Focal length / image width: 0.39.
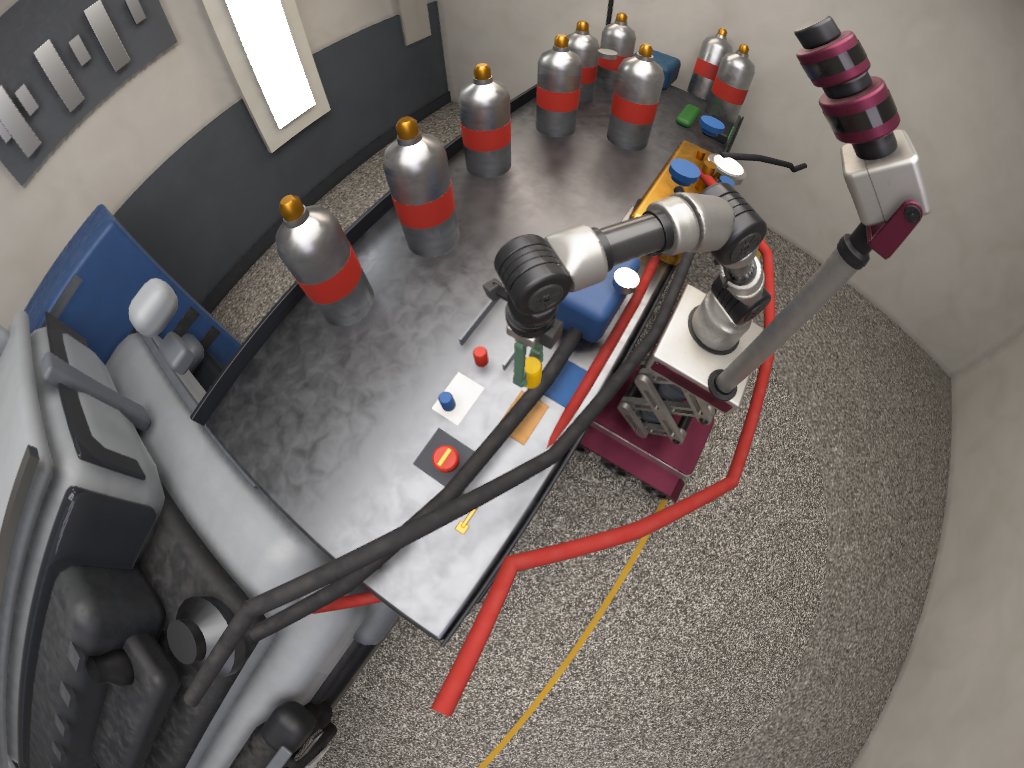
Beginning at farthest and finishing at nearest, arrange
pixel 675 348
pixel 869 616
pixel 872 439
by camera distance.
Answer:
pixel 872 439
pixel 869 616
pixel 675 348

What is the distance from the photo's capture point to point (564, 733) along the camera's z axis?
4.391 feet

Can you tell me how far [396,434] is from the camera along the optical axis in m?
1.049

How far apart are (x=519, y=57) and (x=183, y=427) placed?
3343mm

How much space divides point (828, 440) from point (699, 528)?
107.9cm

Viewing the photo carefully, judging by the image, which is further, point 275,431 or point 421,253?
point 421,253

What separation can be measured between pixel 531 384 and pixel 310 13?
2.878 metres

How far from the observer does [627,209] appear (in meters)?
1.373

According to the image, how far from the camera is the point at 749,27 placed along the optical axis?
4.434 feet

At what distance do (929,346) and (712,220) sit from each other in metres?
3.706

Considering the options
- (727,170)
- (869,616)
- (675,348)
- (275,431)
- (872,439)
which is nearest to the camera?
(675,348)

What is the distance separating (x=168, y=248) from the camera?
1710 mm

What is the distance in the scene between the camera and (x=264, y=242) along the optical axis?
2.400m

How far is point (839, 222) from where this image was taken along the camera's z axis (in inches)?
79.27

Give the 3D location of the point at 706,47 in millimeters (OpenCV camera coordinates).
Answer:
(1155, -1998, 1535)

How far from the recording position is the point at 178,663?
0.662 meters

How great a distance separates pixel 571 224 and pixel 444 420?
0.831 meters

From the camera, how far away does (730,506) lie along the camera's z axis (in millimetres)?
1748

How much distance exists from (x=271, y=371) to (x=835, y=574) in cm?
291.3

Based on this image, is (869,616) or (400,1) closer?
(869,616)

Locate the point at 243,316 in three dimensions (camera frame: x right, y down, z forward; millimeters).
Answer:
(-1829, -460, 2236)

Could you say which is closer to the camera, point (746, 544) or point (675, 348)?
point (675, 348)

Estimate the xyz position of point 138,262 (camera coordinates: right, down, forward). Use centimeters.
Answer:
(-165.8, -53.9, 113.4)
